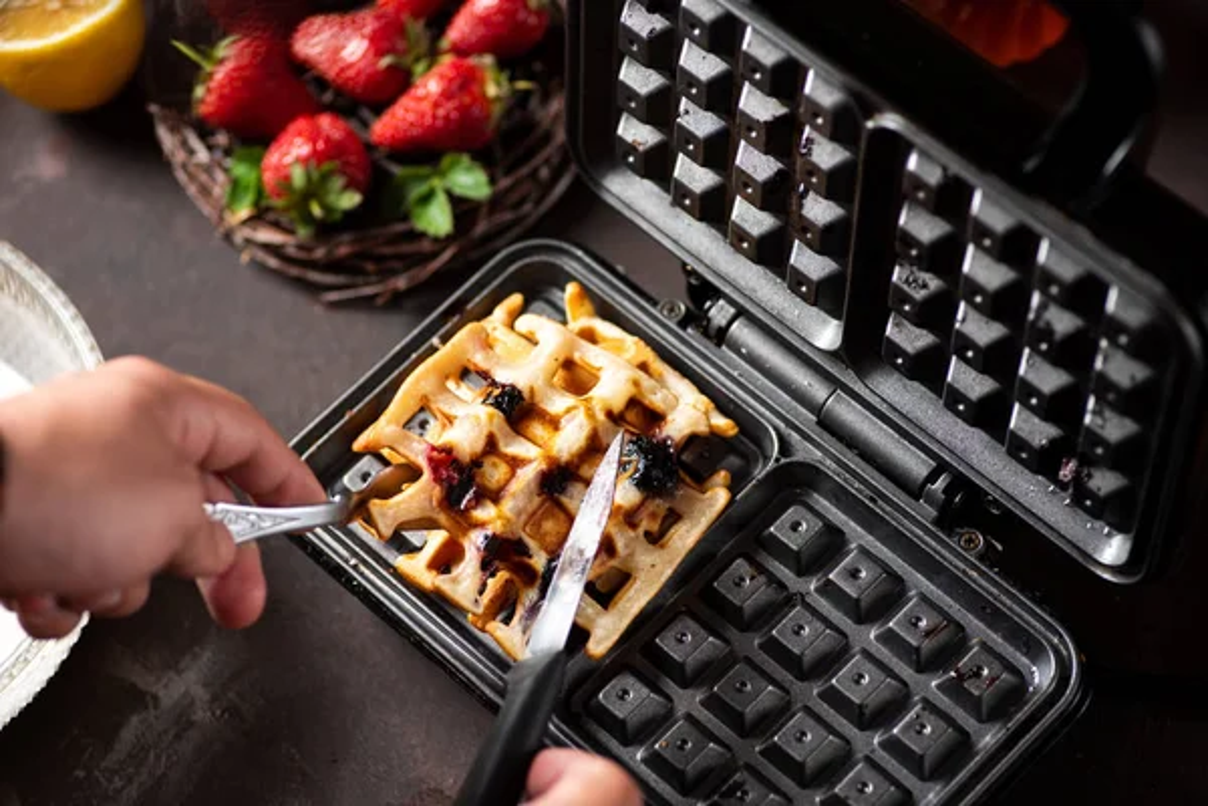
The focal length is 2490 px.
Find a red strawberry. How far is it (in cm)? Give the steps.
Pixel: (248, 87)
Edge pixels: (176, 45), (319, 111)
Apparent size = √((319 − 176)² + (111 − 45)²) = 157 px
Real size ≈ 5.3 cm
Distance from the camera = focal length × real size / apparent size = 2490 × 5.3 / 157 = 84.1 cm
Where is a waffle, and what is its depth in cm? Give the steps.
Pixel: (544, 468)
Edge pixels: (367, 504), (733, 432)
Apparent size = √((733 − 367)² + (504 − 432)²) = 373 px
Real size ≈ 11.0 cm
Distance from the camera = focal length × real size / apparent size = 2490 × 11.0 / 373 = 73.4 cm
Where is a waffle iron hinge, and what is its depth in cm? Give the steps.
Pixel: (834, 410)
Edge pixels: (705, 307), (955, 506)
Apparent size = √((955 − 705)² + (506 − 307)²) = 320 px
Real size ≈ 9.5 cm
Distance from the camera = focal length × real size / apparent size = 2490 × 9.5 / 320 = 73.9 cm
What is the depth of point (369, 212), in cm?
85.0
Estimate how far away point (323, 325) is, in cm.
84.9
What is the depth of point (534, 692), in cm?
66.5
